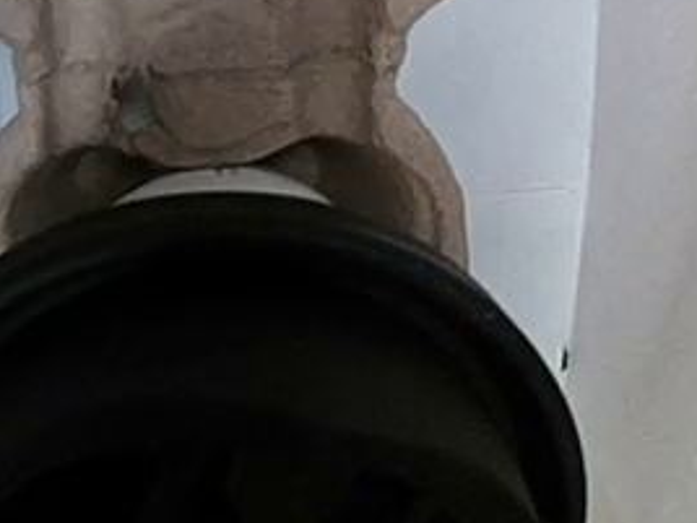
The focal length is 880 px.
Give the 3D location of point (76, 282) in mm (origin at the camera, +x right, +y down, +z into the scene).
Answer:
(-28, 3, 89)

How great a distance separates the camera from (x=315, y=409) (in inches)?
3.25

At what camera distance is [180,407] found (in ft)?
0.26

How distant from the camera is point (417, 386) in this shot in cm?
9.2

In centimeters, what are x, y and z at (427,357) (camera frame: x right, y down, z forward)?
(0.9, 1.1, 9.7)

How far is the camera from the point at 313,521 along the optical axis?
0.10m

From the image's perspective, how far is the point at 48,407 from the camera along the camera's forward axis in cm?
7.9

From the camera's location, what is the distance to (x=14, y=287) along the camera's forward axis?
8.8cm

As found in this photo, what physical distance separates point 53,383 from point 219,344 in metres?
0.02

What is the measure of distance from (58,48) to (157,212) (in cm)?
6.7

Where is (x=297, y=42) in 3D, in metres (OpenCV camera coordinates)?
(-0.009, -0.039, 0.155)

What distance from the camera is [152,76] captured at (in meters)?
0.15

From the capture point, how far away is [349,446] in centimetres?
8.3

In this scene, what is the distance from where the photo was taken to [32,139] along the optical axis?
0.15 meters
